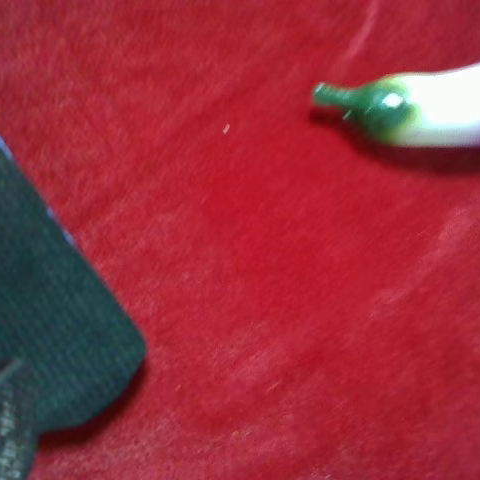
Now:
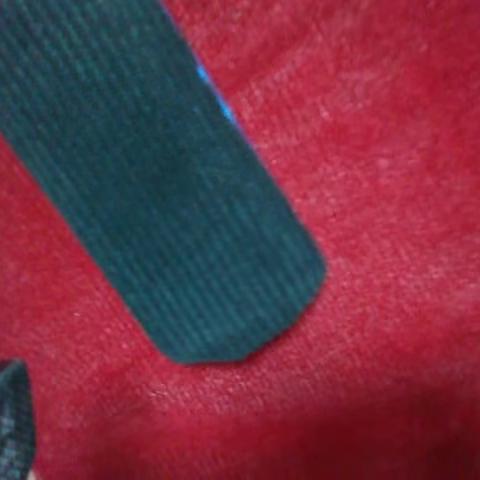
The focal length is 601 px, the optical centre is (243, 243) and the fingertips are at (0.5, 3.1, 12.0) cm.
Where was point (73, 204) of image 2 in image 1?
out of view
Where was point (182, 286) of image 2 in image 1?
[33, 361]
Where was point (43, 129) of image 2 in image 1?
out of view
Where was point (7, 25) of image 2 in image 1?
out of view
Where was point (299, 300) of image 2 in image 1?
[126, 367]
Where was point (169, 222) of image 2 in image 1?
[24, 311]
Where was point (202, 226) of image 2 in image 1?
[49, 313]
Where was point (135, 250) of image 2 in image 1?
out of view
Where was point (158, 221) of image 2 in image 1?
[15, 311]
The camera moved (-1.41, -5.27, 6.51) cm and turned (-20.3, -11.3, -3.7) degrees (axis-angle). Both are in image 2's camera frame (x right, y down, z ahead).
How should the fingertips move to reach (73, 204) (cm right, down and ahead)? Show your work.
Match in image 1: out of view, so can't triangulate
Depth ~ 15.9 cm
Right of the camera = (x - centre x) * depth / focal length = (73 - 243) * 15.9 / 601 = -4.5 cm
Down from the camera = (y - centre y) * depth / focal length = (204 - 243) * 15.9 / 601 = -1.0 cm
From the fingertips = (right, down, depth) - fingertips = (-4.5, -1.0, 15.9) - (0.5, 3.1, 12.0) = (-5.0, -4.1, 3.9) cm
Would closing now pinch that exact spot? no
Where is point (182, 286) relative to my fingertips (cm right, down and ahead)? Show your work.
Match in image 1: (33, 361)
Lens distortion: small
Corrected for the turn = (33, 361) rotated by (20.3, 11.3, 3.7) degrees = (160, 135)
Shift in y = 135 - 286 = -151 px
Pixels from centre = 135 - 243 = -108 px
Depth = (focal length * move down - pixels from centre * move ahead) / shift = (601 * (-5.27) - (-108) * 6.51) / (-151) = (-3167.27 - (-703.08)) / (-151) = -2464.19 / (-151) = 16.3 cm
Right of the camera = (x - centre x) * depth / focal length = (182 - 243) * 16.3 / 601 = -1.7 cm
Down from the camera = (y - centre y) * depth / focal length = (286 - 243) * 16.3 / 601 = 1.2 cm
From the fingertips = (right, down, depth) - fingertips = (-1.7, 1.2, 16.3) - (0.5, 3.1, 12.0) = (-2.2, -1.9, 4.3) cm
Would closing now pinch that exact spot? no
